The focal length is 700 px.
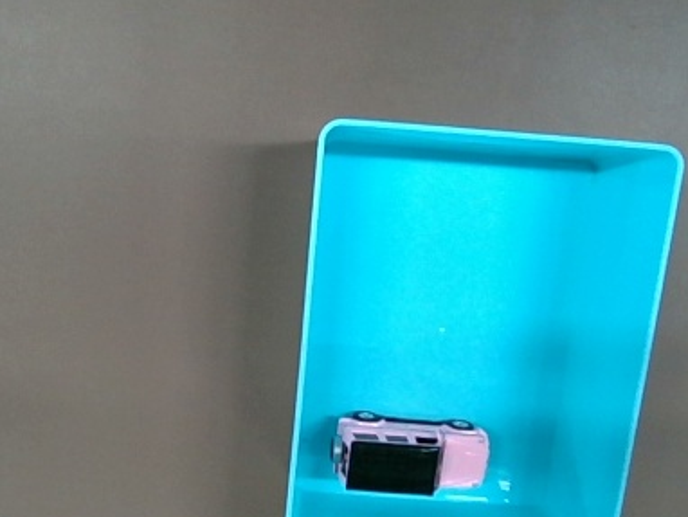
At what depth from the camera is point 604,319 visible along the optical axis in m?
0.554

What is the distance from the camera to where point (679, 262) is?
0.598 m

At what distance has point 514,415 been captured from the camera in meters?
0.601

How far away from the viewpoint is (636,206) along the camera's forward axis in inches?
20.85

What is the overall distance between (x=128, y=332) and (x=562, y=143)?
0.357 metres

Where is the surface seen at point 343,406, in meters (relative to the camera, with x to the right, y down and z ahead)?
(-0.002, 0.125, 0.586)

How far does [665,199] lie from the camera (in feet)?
1.637

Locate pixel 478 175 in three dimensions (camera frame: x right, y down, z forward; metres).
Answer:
(0.105, -0.065, 0.574)

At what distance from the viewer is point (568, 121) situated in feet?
1.886

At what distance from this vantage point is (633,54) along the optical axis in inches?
22.58

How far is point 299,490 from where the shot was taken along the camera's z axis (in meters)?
0.591

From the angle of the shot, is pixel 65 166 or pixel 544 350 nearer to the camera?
pixel 65 166

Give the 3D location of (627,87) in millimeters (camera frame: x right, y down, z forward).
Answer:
(219, -133, 576)

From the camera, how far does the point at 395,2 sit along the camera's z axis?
550 mm

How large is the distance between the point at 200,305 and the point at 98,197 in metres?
0.120

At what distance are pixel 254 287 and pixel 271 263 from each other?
23 millimetres

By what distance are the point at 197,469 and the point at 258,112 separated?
11.87 inches

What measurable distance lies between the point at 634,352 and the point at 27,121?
0.487 metres

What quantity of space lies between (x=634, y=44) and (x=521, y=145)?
5.88 inches

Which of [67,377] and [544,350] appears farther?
[544,350]
